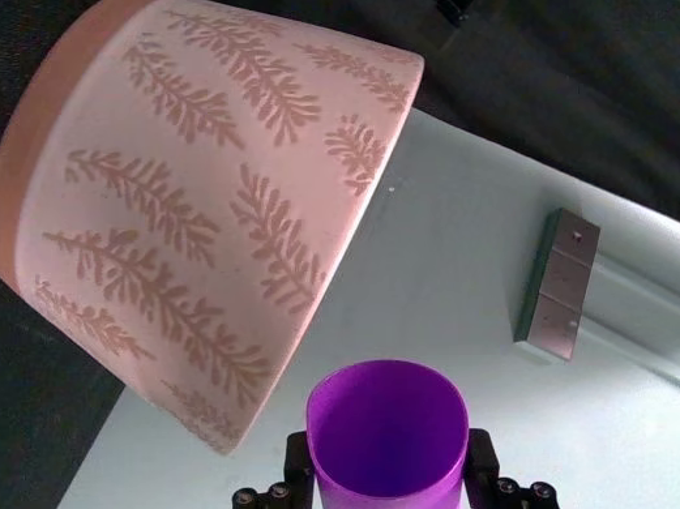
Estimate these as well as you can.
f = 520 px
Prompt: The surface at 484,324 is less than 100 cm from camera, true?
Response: yes

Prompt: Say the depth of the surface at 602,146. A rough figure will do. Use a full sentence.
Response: Looking through the camera, the surface at 602,146 is about 87 cm away.

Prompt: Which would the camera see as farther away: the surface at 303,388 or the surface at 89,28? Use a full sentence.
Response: Of the surface at 303,388 and the surface at 89,28, the one sitting further away is the surface at 303,388.

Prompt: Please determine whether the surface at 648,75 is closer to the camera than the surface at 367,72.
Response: no

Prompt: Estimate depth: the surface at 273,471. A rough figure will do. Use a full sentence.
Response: In this image, the depth of the surface at 273,471 is roughly 70 cm.

